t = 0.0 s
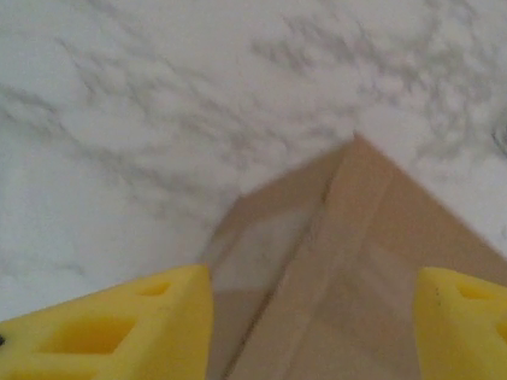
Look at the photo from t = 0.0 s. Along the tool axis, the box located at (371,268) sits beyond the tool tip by 9.2 centimetres.
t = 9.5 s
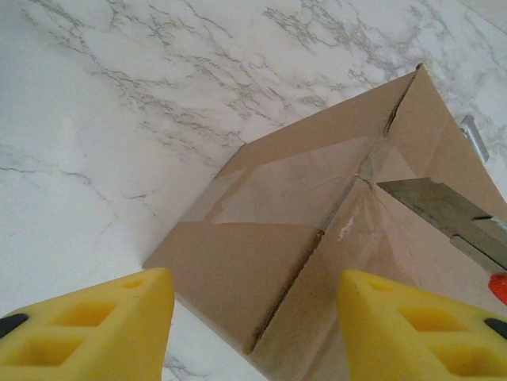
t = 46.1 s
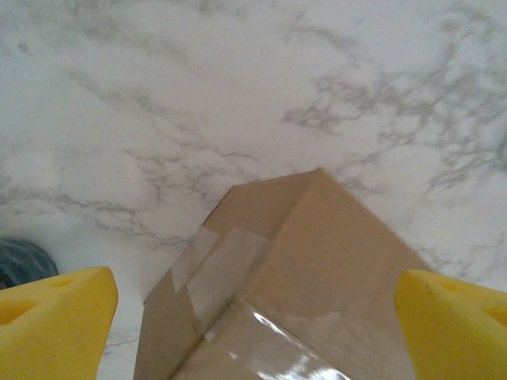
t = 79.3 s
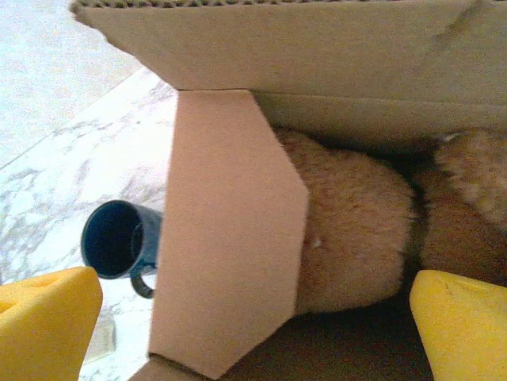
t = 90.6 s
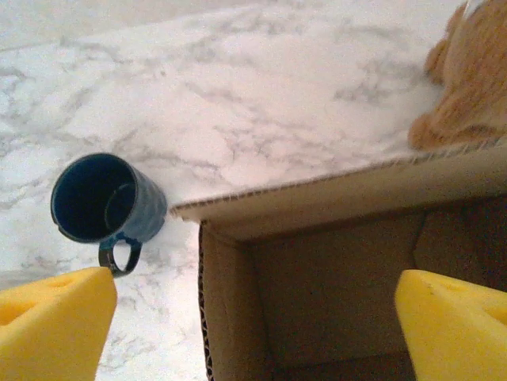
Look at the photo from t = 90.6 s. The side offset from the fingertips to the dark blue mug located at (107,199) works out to 18.2 centimetres left.
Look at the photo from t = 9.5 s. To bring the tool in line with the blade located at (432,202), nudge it right.
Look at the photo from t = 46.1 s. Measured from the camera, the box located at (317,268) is 14.1 centimetres away.
